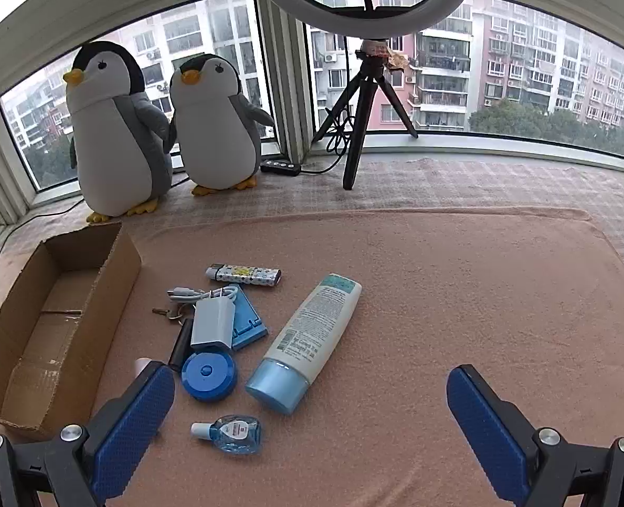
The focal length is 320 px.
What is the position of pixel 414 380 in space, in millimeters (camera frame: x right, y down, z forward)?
(85, 103, 242)

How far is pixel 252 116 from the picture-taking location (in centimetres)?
43.6

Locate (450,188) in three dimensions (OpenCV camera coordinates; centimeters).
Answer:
(20.7, -9.9, 45.0)

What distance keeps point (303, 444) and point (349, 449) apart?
0.116ft

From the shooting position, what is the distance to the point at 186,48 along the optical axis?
0.436 metres

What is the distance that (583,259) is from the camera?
317mm

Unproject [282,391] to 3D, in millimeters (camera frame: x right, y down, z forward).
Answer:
(-22, 100, 220)

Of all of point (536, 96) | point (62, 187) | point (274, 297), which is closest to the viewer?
point (274, 297)

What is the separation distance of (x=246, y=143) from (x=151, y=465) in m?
0.419

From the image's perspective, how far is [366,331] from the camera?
283 mm

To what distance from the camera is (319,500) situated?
17.9cm

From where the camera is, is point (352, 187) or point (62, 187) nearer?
point (352, 187)

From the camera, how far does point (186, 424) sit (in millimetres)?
227

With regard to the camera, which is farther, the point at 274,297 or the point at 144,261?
the point at 144,261

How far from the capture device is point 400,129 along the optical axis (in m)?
0.547

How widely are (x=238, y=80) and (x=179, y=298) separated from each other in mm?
315

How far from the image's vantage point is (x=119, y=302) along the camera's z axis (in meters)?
0.311

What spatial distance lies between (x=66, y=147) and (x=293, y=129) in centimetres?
52.0

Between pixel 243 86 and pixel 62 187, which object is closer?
pixel 243 86

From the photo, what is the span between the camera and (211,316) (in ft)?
0.911

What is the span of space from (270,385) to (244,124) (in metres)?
0.360

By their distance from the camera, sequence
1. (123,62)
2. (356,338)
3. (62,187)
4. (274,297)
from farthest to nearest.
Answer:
(62,187) > (123,62) > (274,297) > (356,338)

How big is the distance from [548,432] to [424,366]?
20.1cm
